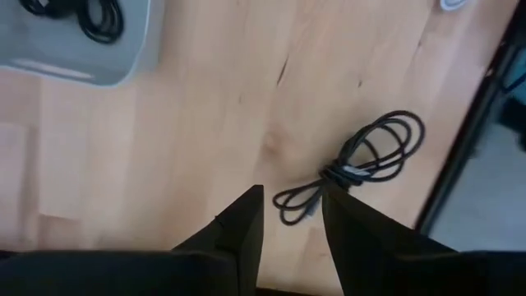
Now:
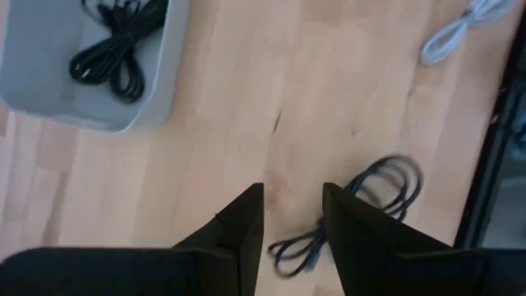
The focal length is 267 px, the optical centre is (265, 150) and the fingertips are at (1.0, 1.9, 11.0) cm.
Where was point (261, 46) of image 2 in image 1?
out of view
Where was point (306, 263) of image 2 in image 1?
[307, 211]
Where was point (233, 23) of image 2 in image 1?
out of view
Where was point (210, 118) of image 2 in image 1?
[206, 64]
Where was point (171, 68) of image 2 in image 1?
[158, 1]
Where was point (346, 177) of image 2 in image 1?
[349, 129]
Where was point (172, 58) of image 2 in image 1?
out of view
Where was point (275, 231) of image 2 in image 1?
[278, 181]
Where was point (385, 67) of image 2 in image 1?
[401, 13]
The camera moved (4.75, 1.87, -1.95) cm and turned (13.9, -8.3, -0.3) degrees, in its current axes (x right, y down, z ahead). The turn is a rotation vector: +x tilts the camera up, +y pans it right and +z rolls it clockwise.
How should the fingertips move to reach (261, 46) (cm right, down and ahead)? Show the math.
Same point in image 1: out of view, so can't triangulate
Depth by eye ≈ 31.1 cm
Right of the camera = (x - centre x) · depth / focal length = (261 - 265) · 31.1 / 267 = -0.5 cm
Down from the camera = (y - centre y) · depth / focal length = (46 - 150) · 31.1 / 267 = -12.1 cm
From the fingertips = (right, down, depth) - fingertips = (-0.5, -12.1, 31.1) - (1.0, 1.9, 11.0) = (-1.5, -14.0, 20.1) cm
Between the fingers? no
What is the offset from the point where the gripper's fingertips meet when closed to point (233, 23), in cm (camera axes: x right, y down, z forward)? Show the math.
Same point in image 1: out of view, so can't triangulate
Depth by eye ≈ 31.1 cm
Right of the camera = (x - centre x) · depth / focal length = (233 - 265) · 31.1 / 267 = -3.7 cm
Down from the camera = (y - centre y) · depth / focal length = (23 - 150) · 31.1 / 267 = -14.8 cm
From the fingertips = (right, down, depth) - fingertips = (-3.7, -14.8, 31.1) - (1.0, 1.9, 11.0) = (-4.7, -16.7, 20.1) cm
Between the fingers? no
